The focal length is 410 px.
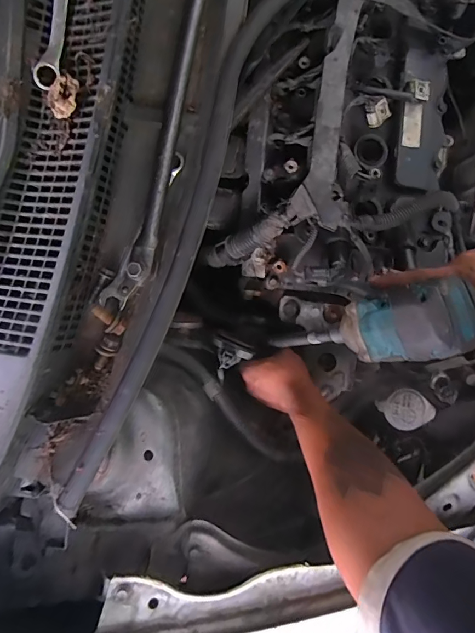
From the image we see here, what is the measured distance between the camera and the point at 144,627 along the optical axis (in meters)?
0.428

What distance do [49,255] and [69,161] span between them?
0.256 feet

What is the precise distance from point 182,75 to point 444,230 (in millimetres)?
356

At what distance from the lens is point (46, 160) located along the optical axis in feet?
1.118

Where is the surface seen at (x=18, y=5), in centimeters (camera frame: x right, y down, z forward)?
(-17.5, -25.0, 31.0)

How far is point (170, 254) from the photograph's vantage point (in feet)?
1.249

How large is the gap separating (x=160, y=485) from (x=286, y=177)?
38.0 centimetres

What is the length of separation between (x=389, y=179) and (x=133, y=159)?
1.043 ft

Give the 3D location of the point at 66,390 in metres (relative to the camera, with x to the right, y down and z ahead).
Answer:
(-0.151, 0.062, 0.387)

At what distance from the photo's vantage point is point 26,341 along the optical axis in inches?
13.55

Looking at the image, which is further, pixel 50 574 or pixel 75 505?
pixel 50 574

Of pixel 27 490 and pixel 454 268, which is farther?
pixel 27 490

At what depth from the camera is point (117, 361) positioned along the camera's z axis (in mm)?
394

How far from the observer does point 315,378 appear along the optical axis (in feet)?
1.905

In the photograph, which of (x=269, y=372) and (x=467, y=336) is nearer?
(x=467, y=336)

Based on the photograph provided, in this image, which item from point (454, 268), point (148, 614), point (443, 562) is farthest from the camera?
point (148, 614)

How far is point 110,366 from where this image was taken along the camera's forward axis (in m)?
0.394

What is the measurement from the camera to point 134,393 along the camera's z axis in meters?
0.379

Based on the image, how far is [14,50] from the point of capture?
0.314m

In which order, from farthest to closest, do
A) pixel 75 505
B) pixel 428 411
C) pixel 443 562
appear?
pixel 428 411, pixel 75 505, pixel 443 562

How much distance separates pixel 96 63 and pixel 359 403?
57.4 cm

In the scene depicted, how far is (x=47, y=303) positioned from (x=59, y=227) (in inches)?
2.41

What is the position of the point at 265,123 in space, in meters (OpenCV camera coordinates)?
(0.039, -0.266, 0.537)
